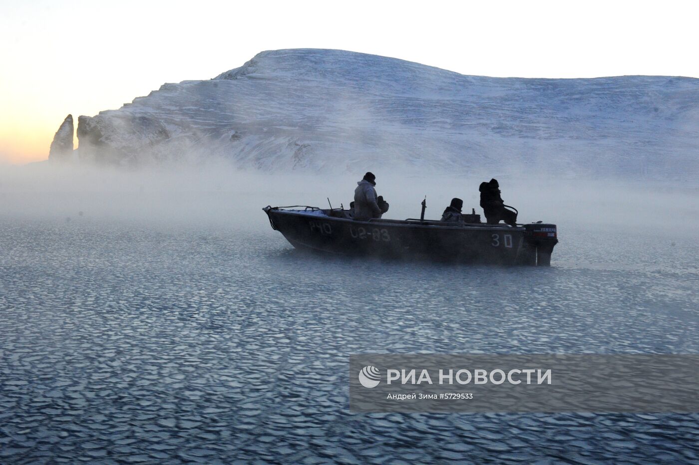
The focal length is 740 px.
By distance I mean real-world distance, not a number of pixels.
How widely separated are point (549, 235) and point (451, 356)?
909 cm

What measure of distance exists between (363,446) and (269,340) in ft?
10.1

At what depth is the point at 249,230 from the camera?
2411 cm

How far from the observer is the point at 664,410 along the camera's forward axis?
569cm

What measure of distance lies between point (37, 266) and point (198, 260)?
10.1ft

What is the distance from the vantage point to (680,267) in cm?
1597

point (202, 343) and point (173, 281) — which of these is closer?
point (202, 343)

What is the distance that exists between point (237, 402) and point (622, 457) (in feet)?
9.02

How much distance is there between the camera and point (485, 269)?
49.5 feet

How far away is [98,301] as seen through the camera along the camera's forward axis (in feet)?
32.5

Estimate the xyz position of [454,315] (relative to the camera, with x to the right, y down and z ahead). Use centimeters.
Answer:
(135, 106, 952)

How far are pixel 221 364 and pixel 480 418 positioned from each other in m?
2.49

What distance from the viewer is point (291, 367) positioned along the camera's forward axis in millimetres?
6672

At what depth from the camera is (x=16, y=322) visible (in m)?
8.40

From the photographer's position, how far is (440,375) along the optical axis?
21.4 feet

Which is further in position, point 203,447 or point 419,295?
point 419,295

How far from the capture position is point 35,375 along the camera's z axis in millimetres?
6254

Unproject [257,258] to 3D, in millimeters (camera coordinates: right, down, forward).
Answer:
(-1967, 560, 15797)

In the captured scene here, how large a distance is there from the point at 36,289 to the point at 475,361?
6.87 metres

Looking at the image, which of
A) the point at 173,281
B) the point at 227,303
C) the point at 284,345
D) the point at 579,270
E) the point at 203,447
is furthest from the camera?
the point at 579,270

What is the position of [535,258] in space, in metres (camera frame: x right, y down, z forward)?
(3.97, 0.55, 15.79)

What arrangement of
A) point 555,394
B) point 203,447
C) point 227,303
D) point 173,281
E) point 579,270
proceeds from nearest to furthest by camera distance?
point 203,447 → point 555,394 → point 227,303 → point 173,281 → point 579,270

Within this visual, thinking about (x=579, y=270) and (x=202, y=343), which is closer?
(x=202, y=343)
